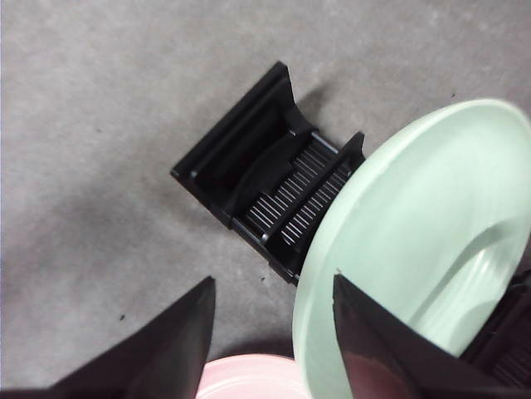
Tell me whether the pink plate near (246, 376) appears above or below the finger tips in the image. below
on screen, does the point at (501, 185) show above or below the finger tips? above
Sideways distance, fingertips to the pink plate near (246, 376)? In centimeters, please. left: 1.9
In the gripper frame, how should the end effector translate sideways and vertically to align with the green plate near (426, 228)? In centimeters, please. right: 9.5 / down: 2.9
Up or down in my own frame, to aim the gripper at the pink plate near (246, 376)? down
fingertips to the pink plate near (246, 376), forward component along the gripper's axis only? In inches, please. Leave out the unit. 4.0
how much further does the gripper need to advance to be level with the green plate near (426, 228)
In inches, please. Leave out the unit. 4.2
